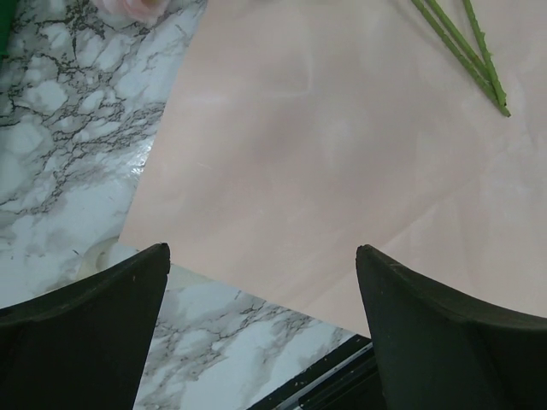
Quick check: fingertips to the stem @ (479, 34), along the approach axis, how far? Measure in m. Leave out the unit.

0.201

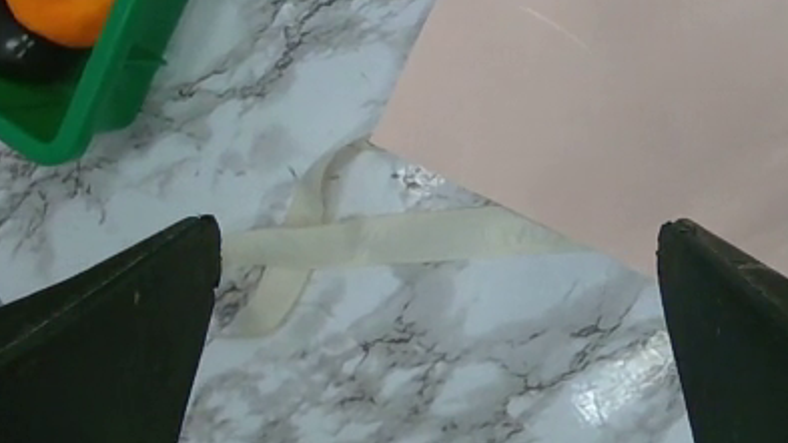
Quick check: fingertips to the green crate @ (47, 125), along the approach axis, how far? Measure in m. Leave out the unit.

0.179

